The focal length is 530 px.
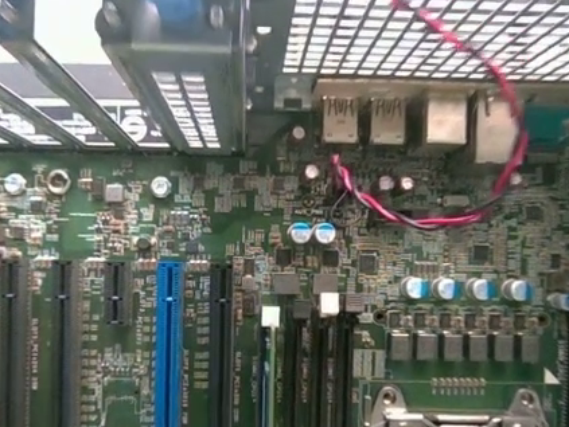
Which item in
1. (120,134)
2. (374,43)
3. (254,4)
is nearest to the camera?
(254,4)

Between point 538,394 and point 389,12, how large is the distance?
166mm

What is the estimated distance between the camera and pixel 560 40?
0.155 metres

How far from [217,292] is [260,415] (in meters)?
0.053

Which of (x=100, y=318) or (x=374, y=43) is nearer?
(x=374, y=43)

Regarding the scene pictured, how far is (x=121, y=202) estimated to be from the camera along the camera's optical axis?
21.0 cm

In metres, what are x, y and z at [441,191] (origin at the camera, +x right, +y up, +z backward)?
(0.064, 0.009, -0.221)

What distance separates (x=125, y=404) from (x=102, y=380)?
0.044 ft

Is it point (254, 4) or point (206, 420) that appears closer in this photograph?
point (254, 4)

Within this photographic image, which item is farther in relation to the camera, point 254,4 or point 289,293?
point 289,293

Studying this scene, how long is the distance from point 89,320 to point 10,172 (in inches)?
2.67

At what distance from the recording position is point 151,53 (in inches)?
4.28

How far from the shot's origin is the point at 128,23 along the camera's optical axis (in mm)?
105

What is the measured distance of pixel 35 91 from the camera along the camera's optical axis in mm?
140

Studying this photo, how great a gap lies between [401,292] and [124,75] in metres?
0.141

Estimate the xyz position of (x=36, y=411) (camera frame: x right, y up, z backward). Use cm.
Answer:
(-9.9, -8.0, -20.0)

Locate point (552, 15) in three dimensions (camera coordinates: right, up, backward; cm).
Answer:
(6.6, 4.9, -13.9)

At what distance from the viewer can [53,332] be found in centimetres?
20.0

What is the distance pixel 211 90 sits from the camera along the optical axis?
132mm

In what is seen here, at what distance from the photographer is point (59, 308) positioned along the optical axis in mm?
196

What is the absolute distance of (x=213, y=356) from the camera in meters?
0.203

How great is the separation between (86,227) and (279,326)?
0.087m

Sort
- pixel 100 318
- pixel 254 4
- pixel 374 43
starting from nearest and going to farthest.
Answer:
pixel 254 4 → pixel 374 43 → pixel 100 318
